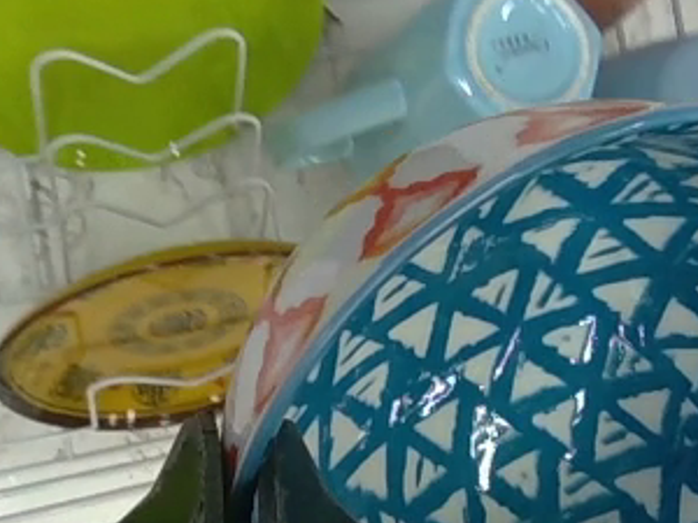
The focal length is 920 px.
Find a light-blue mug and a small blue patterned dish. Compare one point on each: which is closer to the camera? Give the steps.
Light-blue mug: pixel (506, 43), depth ≈ 31.7 cm
Small blue patterned dish: pixel (594, 396), depth ≈ 18.8 cm
Depths: 18.8 < 31.7
Answer: small blue patterned dish
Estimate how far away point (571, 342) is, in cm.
18.5
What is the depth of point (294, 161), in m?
0.38
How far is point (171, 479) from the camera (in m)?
0.11
